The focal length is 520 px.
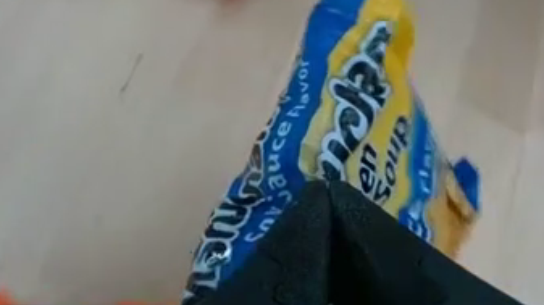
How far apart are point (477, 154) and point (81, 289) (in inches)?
8.36

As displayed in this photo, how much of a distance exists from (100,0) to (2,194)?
0.331 feet

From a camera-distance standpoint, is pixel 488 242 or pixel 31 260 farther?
pixel 488 242

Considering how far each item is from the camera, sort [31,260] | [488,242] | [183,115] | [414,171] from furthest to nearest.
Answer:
1. [488,242]
2. [183,115]
3. [31,260]
4. [414,171]

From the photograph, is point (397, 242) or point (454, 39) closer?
point (397, 242)

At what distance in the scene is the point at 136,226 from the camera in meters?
0.227

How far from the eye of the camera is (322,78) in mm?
134

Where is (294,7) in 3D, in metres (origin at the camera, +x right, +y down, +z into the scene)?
(0.012, -0.080, 0.281)

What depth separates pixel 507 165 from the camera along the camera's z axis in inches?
11.62

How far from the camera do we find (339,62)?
0.138 metres

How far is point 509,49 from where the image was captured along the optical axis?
1.040 ft

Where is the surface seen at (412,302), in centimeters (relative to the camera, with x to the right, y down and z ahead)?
(1.6, 1.7, 6.2)

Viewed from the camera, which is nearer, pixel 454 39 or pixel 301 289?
pixel 301 289

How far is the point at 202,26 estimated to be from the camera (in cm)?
26.2

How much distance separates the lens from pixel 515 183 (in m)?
0.293

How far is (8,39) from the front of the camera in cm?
23.1

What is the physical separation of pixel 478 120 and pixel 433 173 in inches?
5.87

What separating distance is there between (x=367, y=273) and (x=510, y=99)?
27.3cm

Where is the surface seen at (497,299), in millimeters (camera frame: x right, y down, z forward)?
(26, 17, 62)

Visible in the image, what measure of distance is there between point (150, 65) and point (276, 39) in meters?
0.068

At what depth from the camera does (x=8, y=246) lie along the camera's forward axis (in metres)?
0.210

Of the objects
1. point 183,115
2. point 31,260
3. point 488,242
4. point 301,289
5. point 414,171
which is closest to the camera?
point 301,289

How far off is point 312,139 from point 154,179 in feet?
0.416
